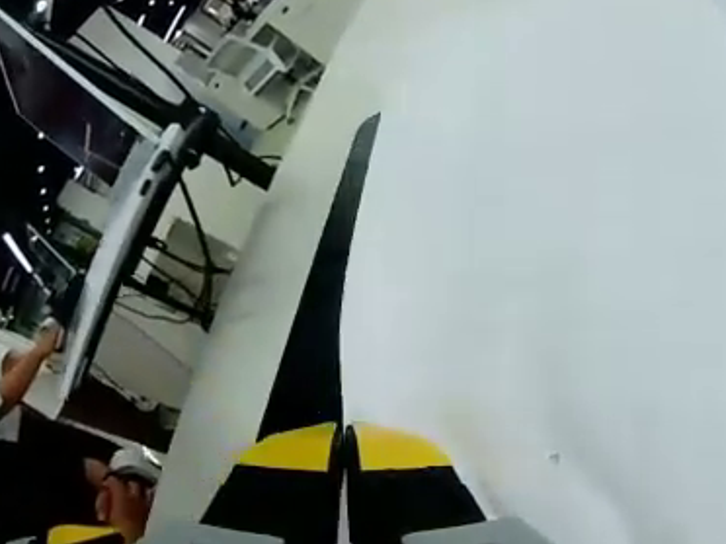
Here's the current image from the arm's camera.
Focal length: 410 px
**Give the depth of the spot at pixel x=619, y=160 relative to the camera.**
138 millimetres.

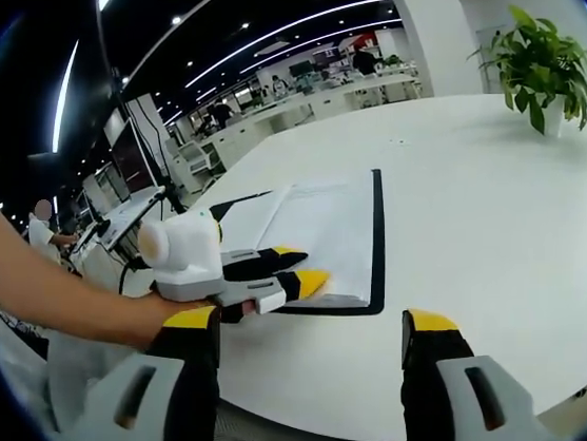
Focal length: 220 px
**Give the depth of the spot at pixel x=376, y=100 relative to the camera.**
3966 millimetres.

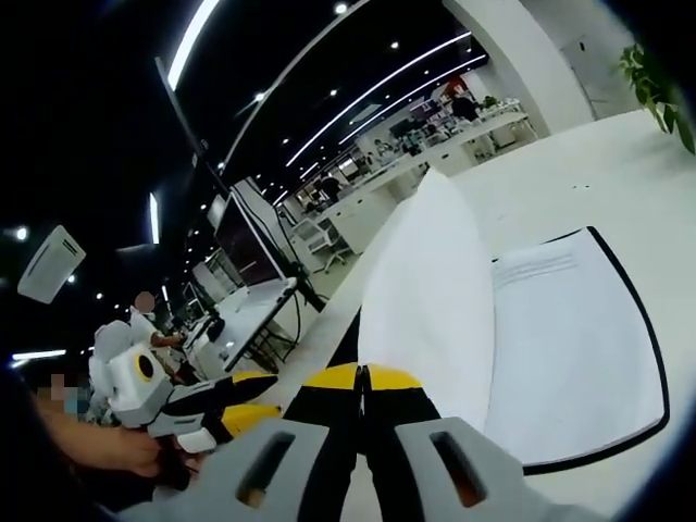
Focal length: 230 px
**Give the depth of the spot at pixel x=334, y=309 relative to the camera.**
584 millimetres.

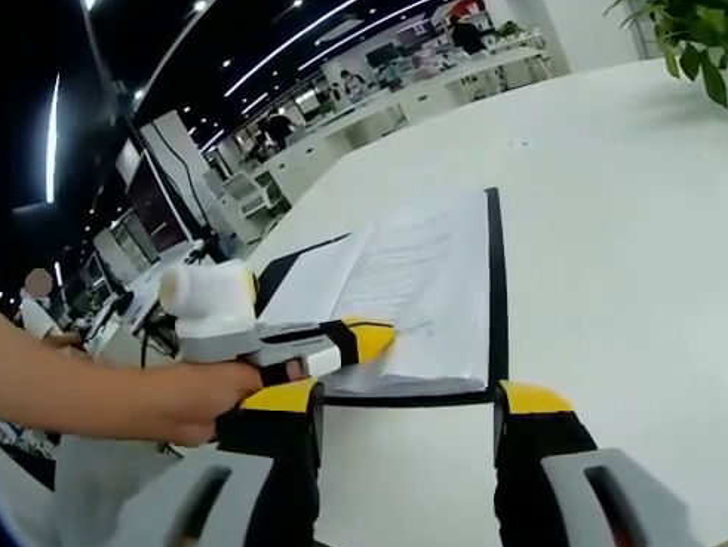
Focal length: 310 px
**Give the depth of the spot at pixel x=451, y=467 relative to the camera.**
175 millimetres.

